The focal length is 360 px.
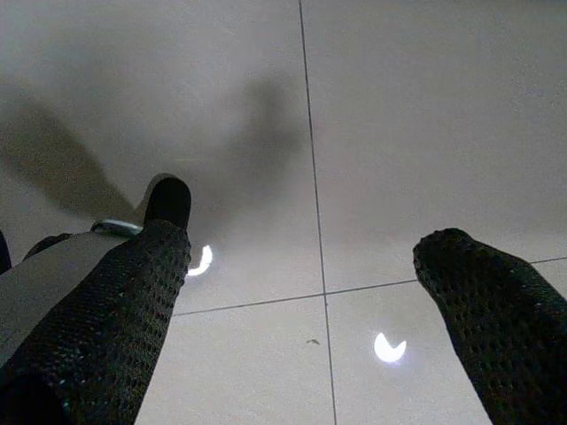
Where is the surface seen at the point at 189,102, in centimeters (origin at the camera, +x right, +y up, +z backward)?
(-15.2, 17.2, -58.2)

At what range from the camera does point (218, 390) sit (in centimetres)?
62.8

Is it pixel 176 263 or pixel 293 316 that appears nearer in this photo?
pixel 176 263

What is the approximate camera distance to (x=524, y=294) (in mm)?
66

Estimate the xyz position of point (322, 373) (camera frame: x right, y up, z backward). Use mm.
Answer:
(74, -303, -653)

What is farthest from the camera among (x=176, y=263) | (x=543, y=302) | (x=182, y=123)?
(x=182, y=123)

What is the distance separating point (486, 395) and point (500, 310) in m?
0.019

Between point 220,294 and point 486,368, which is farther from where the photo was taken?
point 220,294

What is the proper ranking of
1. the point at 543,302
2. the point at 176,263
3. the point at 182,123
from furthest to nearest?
the point at 182,123
the point at 176,263
the point at 543,302

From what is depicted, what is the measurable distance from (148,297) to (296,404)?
67.2cm

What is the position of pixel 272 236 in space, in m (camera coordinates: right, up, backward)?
(-0.018, -0.050, -0.619)

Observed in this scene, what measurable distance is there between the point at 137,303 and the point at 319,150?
56.8 cm

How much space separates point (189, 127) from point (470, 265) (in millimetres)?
560

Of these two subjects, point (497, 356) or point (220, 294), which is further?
point (220, 294)

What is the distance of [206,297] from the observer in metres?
0.609

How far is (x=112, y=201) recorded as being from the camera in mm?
578

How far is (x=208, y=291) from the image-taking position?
608 millimetres

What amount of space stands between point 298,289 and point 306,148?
0.249m

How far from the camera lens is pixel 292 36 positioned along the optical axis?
59.6 centimetres

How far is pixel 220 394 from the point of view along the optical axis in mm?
629

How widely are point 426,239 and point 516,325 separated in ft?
0.116

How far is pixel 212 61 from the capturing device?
1.911 ft

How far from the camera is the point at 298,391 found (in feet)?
2.134
